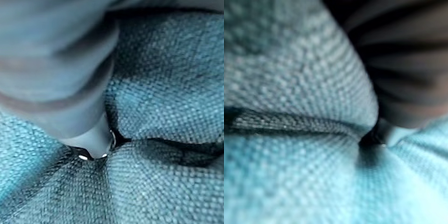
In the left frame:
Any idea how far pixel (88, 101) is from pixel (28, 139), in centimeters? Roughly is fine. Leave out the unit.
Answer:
3
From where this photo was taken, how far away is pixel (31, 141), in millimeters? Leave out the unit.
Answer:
81
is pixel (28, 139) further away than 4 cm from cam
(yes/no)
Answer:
yes
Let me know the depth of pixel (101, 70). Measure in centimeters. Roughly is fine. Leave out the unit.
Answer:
7
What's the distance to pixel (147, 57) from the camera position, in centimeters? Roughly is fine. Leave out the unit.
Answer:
7
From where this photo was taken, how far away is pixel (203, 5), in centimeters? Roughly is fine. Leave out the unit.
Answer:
7
